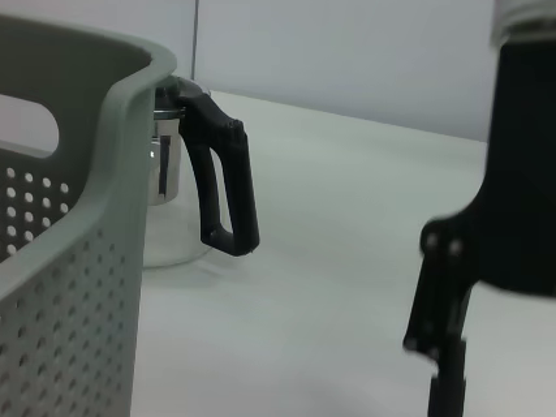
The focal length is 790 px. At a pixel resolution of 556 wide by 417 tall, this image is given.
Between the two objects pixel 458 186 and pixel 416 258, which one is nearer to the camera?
pixel 416 258

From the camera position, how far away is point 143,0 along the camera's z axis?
0.81 meters

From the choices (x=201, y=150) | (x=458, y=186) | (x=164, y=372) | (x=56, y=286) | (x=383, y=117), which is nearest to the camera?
(x=56, y=286)

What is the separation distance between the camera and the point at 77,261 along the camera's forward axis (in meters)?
0.27

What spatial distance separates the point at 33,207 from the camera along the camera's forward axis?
0.38 m

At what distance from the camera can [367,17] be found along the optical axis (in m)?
0.86

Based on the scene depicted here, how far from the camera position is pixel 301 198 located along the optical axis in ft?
2.23

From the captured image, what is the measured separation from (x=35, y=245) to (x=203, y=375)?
22.7 centimetres

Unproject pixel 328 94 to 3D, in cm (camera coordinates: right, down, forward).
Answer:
(5.8, -13.1, 90.9)

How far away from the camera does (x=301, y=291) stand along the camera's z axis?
0.54m

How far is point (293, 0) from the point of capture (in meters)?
0.88

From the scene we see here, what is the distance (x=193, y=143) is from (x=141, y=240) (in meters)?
0.20

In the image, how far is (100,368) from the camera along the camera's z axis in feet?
1.02

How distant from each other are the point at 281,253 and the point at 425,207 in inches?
6.47

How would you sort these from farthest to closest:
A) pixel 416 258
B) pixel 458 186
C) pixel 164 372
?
pixel 458 186 > pixel 416 258 > pixel 164 372

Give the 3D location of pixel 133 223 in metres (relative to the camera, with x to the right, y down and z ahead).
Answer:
(-0.057, 0.006, 0.313)

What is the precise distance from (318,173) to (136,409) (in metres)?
0.37

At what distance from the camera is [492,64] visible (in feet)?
2.79

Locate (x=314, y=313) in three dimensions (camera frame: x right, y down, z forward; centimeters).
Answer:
(2.4, 6.8, 51.8)

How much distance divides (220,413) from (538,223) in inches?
7.58

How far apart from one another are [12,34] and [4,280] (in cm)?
16.7

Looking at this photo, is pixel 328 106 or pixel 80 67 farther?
pixel 328 106

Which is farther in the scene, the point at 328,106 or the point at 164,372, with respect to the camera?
the point at 328,106
